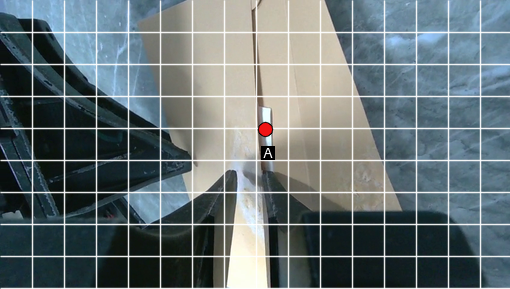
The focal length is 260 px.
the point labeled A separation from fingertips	3.0 centimeters.
